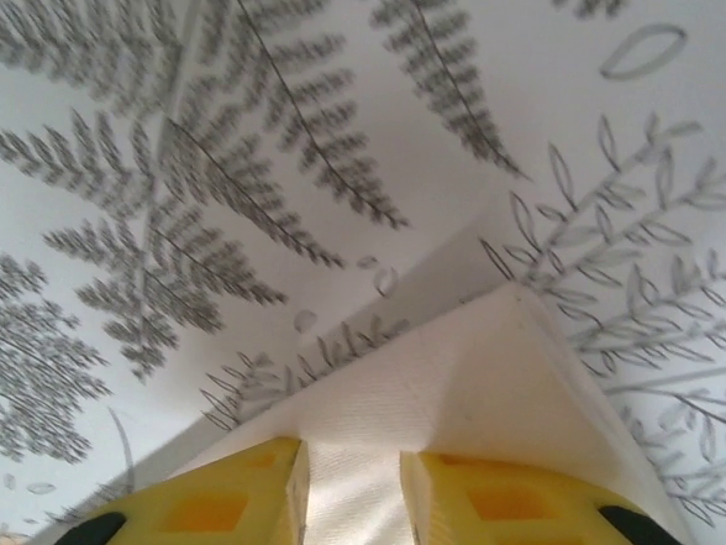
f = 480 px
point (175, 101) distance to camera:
2.9 inches
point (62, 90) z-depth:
3.0 inches
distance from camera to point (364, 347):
3.3 inches
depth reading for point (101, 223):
3.4 inches
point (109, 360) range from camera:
3.9 inches
